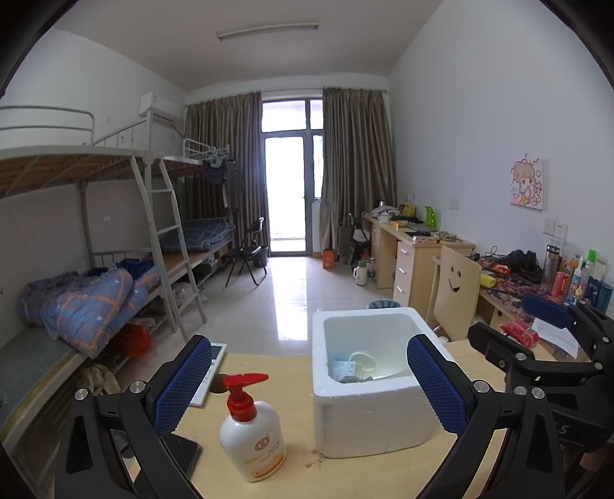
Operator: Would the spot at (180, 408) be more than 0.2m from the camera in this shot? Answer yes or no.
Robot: no
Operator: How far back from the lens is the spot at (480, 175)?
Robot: 132.9cm
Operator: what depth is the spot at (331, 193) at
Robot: 336.2cm
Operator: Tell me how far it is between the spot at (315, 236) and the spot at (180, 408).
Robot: 370.5cm
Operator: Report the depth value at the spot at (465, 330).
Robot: 84.8cm
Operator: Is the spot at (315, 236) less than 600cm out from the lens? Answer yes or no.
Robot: yes
